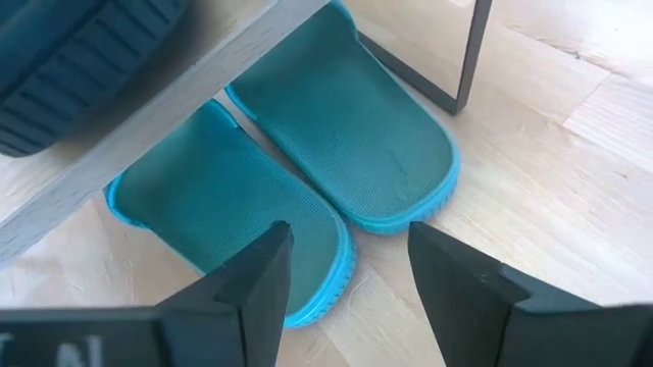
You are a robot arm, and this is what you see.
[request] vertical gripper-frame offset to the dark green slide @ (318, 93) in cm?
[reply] 3 cm up.
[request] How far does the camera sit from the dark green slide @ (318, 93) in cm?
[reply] Approximately 23 cm.
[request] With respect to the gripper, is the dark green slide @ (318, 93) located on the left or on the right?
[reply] Left.
